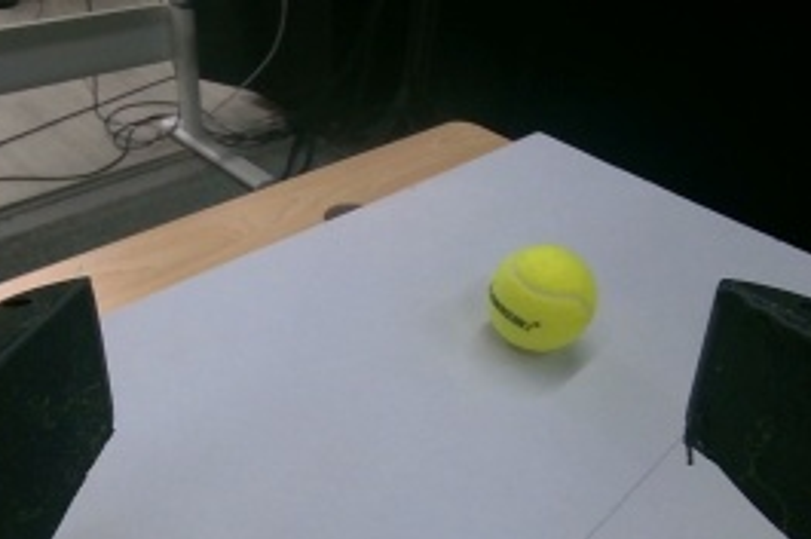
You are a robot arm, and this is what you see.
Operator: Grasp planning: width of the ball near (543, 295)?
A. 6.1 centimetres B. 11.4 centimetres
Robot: A
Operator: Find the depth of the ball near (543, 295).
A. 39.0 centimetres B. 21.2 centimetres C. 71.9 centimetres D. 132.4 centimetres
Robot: A
